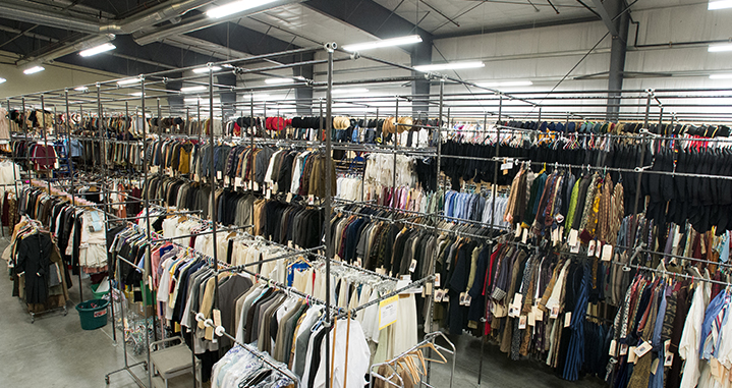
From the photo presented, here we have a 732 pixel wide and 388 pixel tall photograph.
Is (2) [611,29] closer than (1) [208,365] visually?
No

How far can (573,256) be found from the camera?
13.4 feet

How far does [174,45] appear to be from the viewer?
15.6 metres

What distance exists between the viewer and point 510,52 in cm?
1123

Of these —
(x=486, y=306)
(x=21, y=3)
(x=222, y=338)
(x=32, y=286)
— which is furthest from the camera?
(x=21, y=3)

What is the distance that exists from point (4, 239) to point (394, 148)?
9328 mm

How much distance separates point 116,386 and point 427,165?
4.73 m

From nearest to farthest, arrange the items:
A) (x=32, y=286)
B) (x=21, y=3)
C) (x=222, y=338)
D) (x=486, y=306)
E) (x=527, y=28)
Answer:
(x=222, y=338)
(x=486, y=306)
(x=32, y=286)
(x=21, y=3)
(x=527, y=28)

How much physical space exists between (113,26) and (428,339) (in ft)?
31.6

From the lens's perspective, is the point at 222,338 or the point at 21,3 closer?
the point at 222,338

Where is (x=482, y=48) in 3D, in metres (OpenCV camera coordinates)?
(3.61, -4.49, 11.76)

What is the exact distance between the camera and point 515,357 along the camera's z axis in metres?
4.07

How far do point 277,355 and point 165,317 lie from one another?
1.71 meters

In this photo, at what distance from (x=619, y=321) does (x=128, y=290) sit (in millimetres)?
5115

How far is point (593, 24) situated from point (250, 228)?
31.9ft

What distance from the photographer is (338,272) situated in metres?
3.54

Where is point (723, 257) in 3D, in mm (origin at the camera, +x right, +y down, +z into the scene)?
(4463, 788, 4481)

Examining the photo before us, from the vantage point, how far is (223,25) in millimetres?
12394

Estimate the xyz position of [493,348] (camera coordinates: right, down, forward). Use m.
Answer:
(1.69, 2.05, 4.95)

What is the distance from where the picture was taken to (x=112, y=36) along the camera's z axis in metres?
9.14

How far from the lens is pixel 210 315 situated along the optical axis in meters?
3.17

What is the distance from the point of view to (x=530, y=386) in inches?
162

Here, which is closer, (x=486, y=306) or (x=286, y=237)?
(x=486, y=306)
